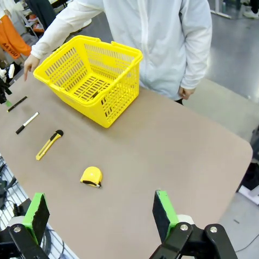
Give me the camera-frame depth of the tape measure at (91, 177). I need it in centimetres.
58.5
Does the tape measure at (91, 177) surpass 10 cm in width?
No.
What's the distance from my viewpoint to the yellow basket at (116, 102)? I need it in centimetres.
61.7
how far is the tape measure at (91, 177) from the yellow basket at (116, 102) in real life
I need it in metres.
0.244
